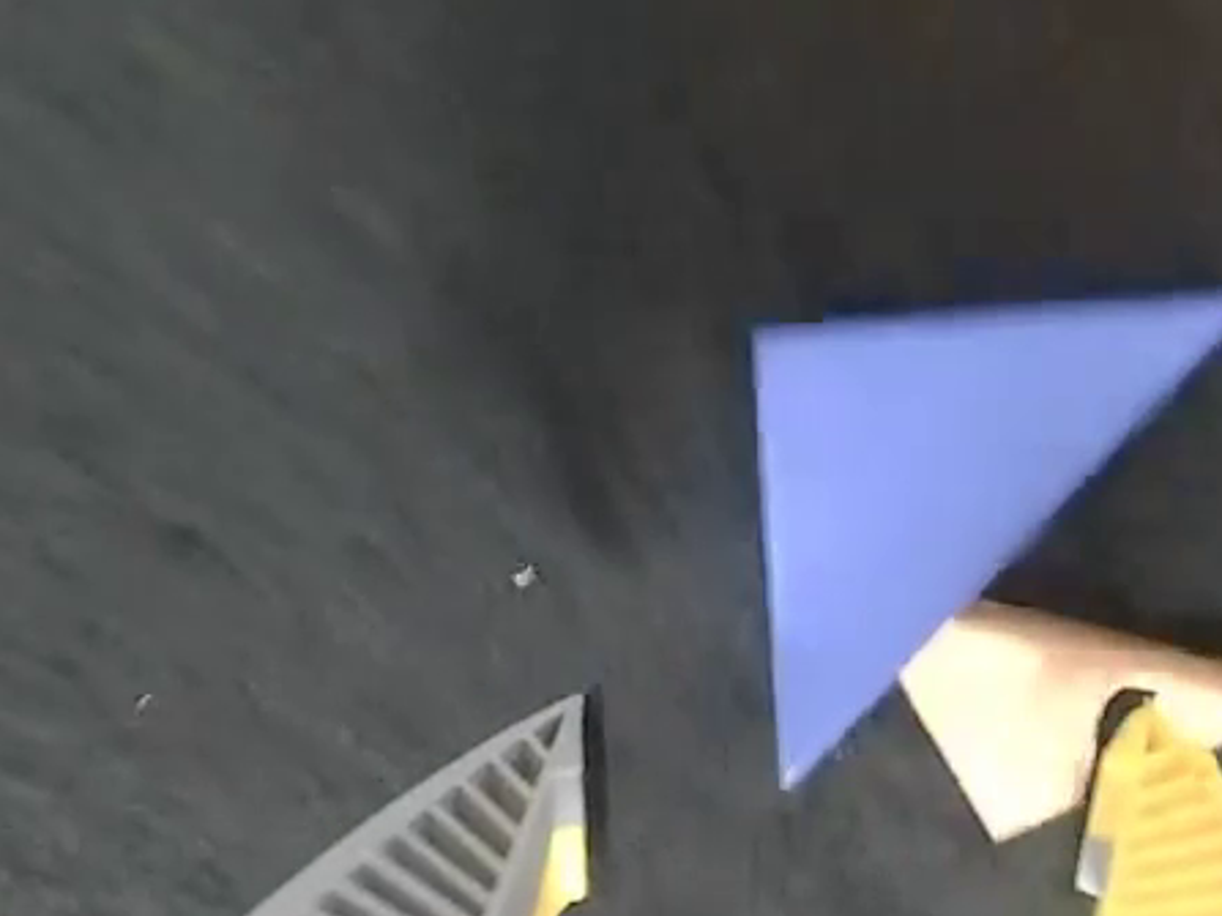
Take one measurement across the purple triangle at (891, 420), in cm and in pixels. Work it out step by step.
Real size ~ 3.4 cm
Opposite edges: (792, 325), (1021, 545)
Apparent size = sqrt((1021 - 792)**2 + (545 - 325)**2) = 318 px
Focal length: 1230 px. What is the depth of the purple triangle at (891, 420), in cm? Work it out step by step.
Depth = focal length * real size / apparent size = 1230 * 3.4 / 318 = 13.2 cm
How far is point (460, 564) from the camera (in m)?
0.15
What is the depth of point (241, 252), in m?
0.14
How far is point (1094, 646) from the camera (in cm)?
14.0
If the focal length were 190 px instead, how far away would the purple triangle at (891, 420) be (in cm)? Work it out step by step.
Depth = focal length * real size / apparent size = 190 * 3.4 / 318 = 2.0 cm
